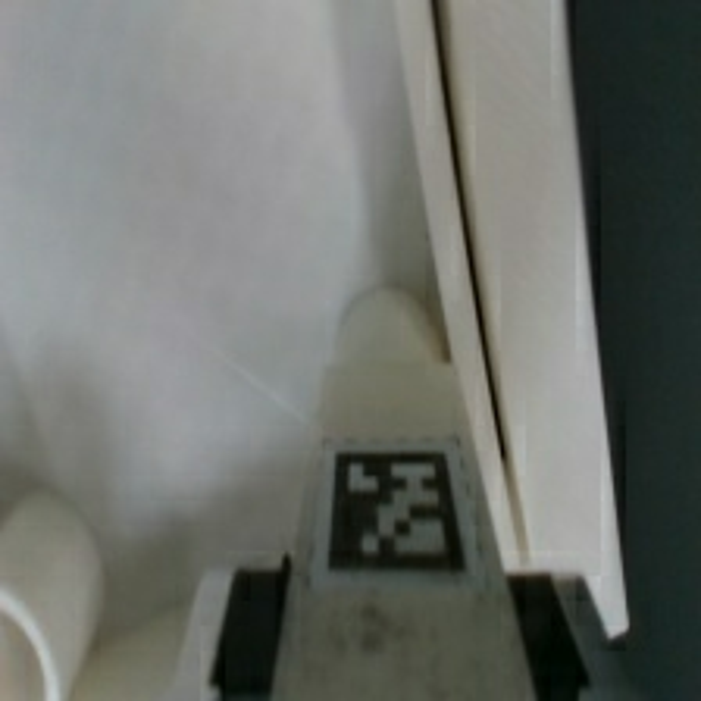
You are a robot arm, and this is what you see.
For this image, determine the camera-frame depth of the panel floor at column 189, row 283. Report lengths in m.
0.138
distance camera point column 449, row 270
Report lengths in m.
0.106
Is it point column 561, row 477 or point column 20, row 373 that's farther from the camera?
point column 20, row 373
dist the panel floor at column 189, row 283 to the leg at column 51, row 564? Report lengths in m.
0.062
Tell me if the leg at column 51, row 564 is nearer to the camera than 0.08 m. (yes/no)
No.
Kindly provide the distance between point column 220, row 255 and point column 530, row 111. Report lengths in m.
0.082
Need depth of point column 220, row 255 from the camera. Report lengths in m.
0.136
